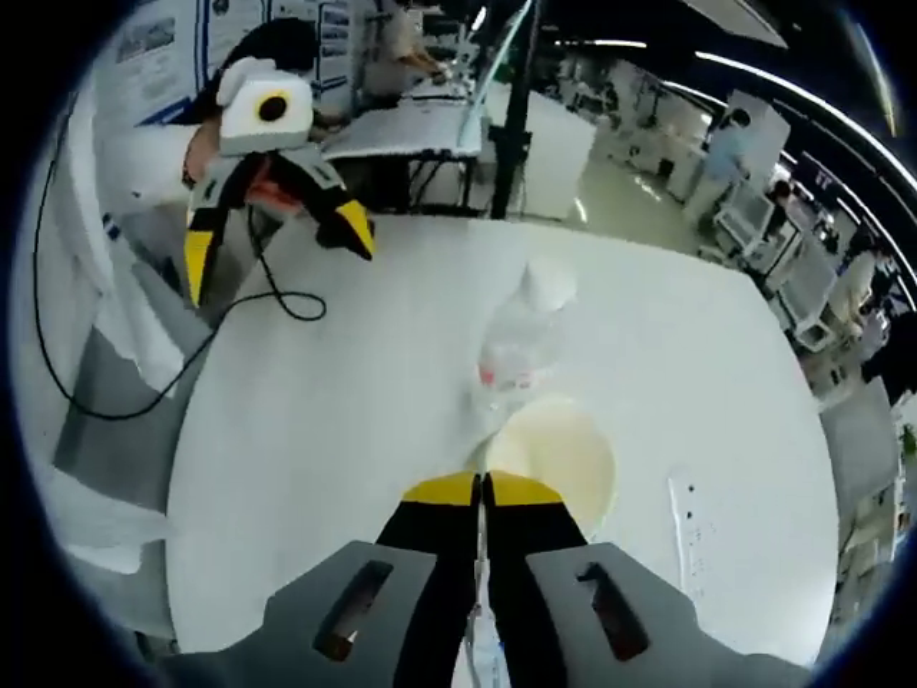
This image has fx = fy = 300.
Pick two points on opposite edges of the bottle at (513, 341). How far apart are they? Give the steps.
Actual span ≈ 5.3 cm
Edges: (488, 328), (553, 363)
Apparent span = √((553 - 488)² + (363 - 328)²) = 74 px
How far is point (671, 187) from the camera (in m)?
3.061
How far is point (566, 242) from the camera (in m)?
0.509
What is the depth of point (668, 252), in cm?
56.6
